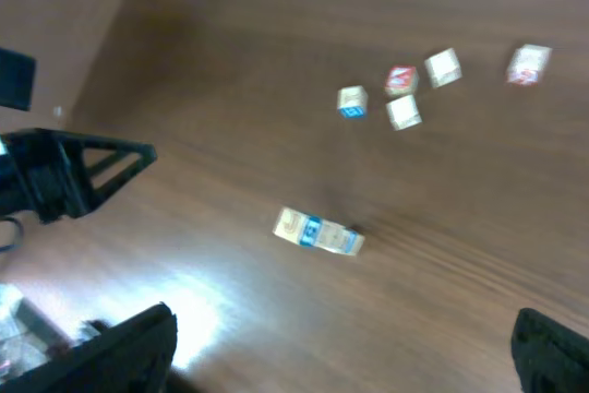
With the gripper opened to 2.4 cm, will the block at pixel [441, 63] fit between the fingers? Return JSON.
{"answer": false}

